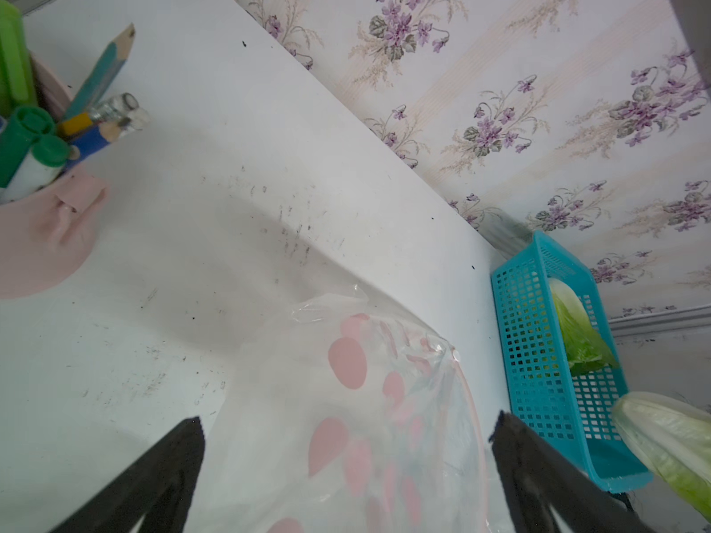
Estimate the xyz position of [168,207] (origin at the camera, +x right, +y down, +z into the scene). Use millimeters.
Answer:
(-168, -50, 264)

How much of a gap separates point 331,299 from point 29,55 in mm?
272

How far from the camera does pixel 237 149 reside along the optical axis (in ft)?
1.07

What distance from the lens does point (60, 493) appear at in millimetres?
179

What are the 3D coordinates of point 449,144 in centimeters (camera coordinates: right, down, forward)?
(15.9, -19.6, 51.1)

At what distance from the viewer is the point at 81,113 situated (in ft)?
0.42

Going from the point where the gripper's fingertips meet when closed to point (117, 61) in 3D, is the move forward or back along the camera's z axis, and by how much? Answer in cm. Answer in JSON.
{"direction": "forward", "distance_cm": 2.8}

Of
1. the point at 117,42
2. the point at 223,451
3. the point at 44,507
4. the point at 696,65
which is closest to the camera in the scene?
the point at 117,42

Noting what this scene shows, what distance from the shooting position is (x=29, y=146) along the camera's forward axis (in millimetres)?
116

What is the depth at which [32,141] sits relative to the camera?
116 millimetres

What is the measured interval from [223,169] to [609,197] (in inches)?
25.11

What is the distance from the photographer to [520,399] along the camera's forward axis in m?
0.48

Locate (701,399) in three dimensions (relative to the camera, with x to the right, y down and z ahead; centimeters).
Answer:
(74.4, 26.6, 65.8)

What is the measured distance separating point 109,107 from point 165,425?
0.659ft

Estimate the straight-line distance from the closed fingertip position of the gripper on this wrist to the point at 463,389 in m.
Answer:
0.38

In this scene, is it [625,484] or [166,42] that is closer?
[166,42]

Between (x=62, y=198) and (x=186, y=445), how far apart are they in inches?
5.14

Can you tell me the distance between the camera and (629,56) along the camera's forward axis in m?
0.38

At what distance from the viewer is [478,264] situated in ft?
1.89

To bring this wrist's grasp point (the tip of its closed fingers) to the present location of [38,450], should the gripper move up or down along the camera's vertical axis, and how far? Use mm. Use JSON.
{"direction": "down", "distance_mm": 55}

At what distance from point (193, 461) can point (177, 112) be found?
12.41 inches

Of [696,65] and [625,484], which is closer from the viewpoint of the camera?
[696,65]

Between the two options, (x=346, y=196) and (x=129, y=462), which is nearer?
(x=129, y=462)

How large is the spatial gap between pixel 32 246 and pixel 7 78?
2.88 inches

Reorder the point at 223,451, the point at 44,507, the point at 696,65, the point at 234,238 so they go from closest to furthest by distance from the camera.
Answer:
the point at 44,507
the point at 223,451
the point at 234,238
the point at 696,65

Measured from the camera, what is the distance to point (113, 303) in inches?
8.73

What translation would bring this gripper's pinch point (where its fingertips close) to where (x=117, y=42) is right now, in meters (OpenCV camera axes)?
(-0.097, -0.136, 0.025)
